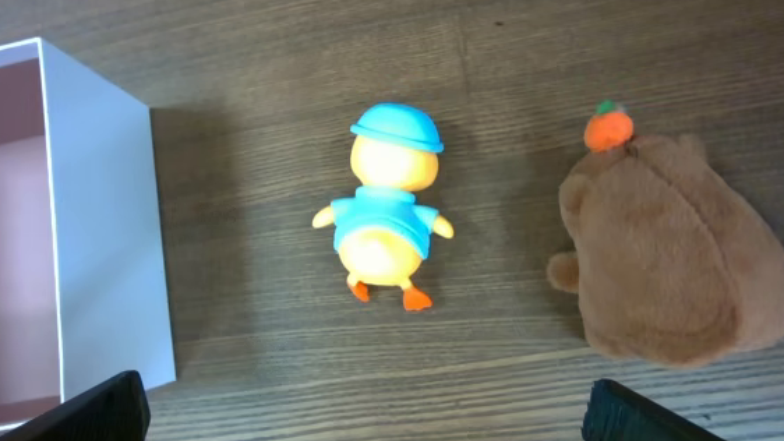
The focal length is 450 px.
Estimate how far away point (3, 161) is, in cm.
32.9
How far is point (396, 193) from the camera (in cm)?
25.3
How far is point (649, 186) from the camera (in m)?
0.198
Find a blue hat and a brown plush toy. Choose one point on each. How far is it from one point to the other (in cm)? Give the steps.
Blue hat: pixel (395, 123), depth ≈ 24.7 cm
Brown plush toy: pixel (677, 271), depth ≈ 18.4 cm
Offset in the image plane ≈ 13.5 cm
Depth offset = 24.7 − 18.4 = 6.3 cm
Total distance = √(offset in the image plane² + depth offset²) = √(13.5² + 6.3²) = 14.9 cm
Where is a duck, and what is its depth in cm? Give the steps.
Position in the image: (385, 225)
Opposite edges: (360, 300), (419, 110)
Size in the image = √((419 − 360)² + (300 − 110)²) = 199 px
Actual size ≈ 11.5 cm
Distance = focal length × actual size ÷ size in the image = 450 × 11.5 ÷ 199 = 26.0 cm
